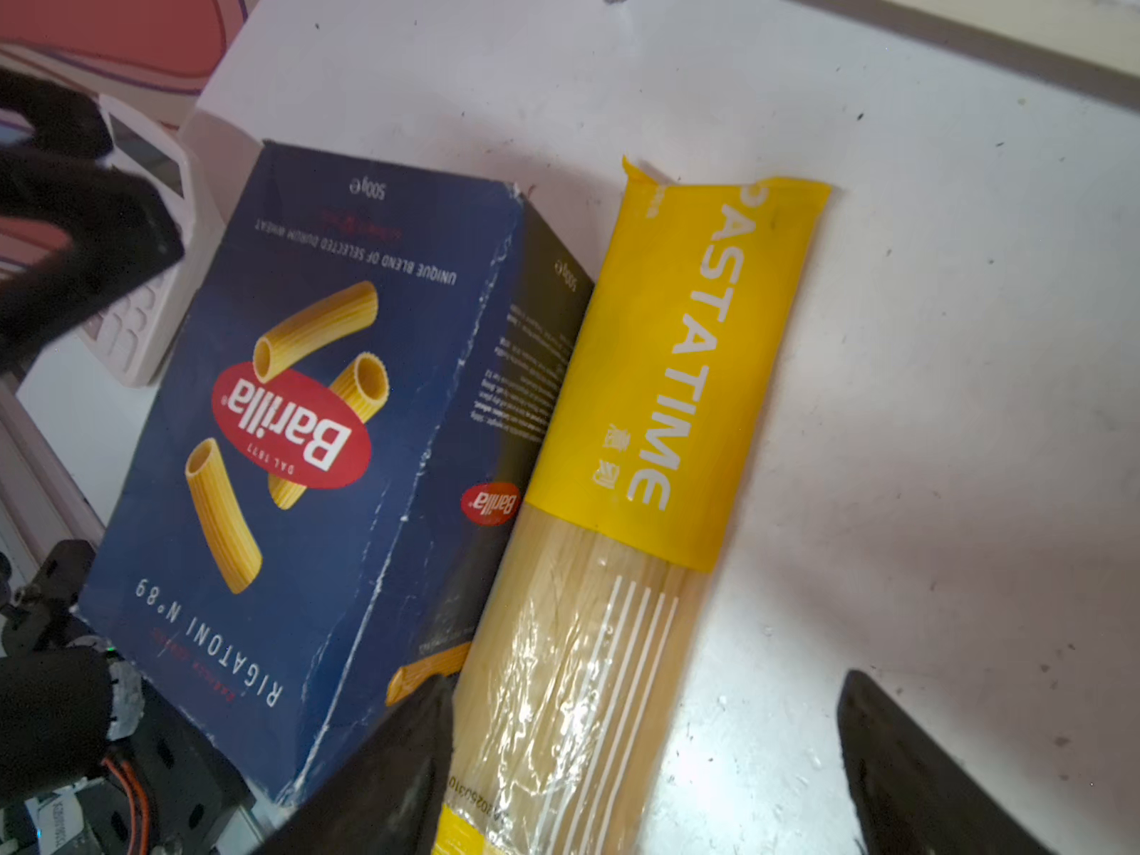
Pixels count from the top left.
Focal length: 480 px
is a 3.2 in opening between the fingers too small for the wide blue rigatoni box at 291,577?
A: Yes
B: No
A: Yes
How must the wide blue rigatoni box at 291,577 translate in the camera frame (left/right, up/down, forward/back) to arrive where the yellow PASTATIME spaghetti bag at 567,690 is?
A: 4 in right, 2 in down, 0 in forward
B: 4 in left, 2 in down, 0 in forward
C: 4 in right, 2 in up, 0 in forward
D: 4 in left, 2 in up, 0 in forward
A: 4 in right, 2 in down, 0 in forward
